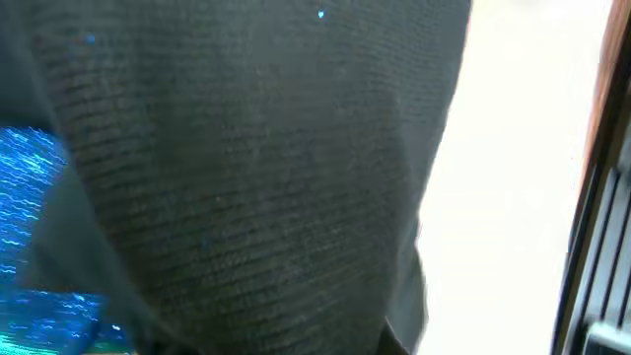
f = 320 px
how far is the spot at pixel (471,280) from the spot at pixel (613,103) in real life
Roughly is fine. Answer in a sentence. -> Measured point to point, the spot at pixel (613,103) and the spot at pixel (471,280) are 0.21m apart.
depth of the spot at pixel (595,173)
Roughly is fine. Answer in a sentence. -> The z-distance from the camera to the spot at pixel (595,173) is 0.29m.
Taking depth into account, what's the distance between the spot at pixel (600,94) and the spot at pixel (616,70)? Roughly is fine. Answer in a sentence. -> The distance separating the spot at pixel (600,94) and the spot at pixel (616,70) is roughly 0.02m.
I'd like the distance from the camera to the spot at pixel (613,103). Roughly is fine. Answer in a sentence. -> The camera is separated from the spot at pixel (613,103) by 0.29m.
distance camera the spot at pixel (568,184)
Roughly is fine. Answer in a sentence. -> Looking through the camera, the spot at pixel (568,184) is about 0.29m away.
